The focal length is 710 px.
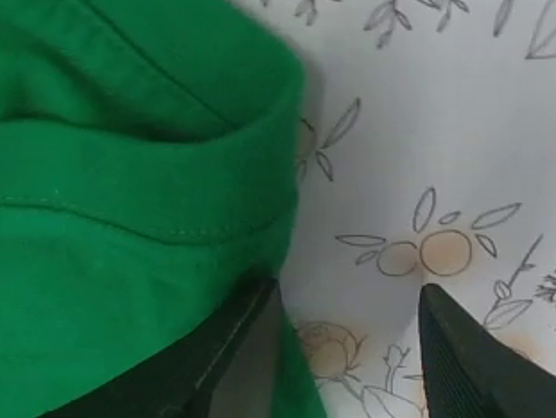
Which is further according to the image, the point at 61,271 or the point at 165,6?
the point at 61,271

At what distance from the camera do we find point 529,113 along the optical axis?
125 mm

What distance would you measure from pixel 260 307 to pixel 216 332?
0.066 ft

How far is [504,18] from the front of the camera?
11.4 cm

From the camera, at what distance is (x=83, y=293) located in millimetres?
145

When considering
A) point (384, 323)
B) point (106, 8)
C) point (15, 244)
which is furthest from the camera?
point (384, 323)

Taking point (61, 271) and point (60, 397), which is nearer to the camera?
point (61, 271)

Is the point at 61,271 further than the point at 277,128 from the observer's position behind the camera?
Yes

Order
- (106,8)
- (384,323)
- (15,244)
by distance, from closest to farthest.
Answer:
(106,8) < (15,244) < (384,323)

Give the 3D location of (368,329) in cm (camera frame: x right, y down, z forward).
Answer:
(2.1, 2.7, 16.0)

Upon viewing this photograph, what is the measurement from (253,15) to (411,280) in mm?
67

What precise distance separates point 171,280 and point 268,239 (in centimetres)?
2.1

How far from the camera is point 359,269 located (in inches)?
5.87

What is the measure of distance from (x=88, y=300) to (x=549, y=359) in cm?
10.7

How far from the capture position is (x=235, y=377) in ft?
0.34

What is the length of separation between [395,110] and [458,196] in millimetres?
24

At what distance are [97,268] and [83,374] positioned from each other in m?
0.03

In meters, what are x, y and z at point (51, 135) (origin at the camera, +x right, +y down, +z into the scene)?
(-0.038, -0.013, 0.124)

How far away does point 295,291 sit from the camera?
0.15 meters

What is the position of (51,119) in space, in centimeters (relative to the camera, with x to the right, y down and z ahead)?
(-3.8, -1.5, 12.4)

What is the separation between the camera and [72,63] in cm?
11.8

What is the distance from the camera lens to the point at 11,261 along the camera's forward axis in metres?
0.14

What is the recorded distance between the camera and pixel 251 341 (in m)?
0.12
